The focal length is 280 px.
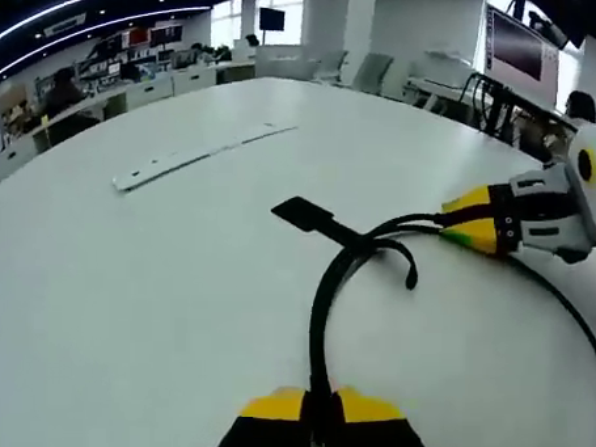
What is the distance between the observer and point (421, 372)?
126mm

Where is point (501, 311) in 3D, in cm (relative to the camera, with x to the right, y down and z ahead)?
(15.0, 6.1, 15.7)

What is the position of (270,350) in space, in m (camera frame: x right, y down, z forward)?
(-0.016, 0.069, 0.140)

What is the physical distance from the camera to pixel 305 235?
8.71 inches

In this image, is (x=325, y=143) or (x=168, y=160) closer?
(x=168, y=160)

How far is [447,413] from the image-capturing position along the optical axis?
0.10m

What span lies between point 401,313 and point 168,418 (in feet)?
0.50

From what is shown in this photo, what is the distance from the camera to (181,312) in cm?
15.9

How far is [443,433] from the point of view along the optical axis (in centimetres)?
9.6

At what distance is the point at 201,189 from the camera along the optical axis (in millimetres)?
281

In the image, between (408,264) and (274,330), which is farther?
(408,264)

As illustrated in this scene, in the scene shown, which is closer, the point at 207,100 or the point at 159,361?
the point at 159,361

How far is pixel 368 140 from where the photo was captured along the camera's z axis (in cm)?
40.9

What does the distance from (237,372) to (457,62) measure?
7.507ft

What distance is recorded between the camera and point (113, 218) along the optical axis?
0.799 ft

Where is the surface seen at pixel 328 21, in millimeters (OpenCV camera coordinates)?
(363, -2910, 3172)

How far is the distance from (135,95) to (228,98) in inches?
62.43

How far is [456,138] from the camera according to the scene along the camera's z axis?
1.624 ft

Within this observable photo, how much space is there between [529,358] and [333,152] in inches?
12.63

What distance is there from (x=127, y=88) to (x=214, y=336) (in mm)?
2210

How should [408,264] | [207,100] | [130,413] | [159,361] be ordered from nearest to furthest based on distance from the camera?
1. [130,413]
2. [159,361]
3. [408,264]
4. [207,100]

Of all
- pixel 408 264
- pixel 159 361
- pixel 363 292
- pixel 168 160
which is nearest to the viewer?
pixel 159 361

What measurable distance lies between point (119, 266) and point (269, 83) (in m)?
0.89
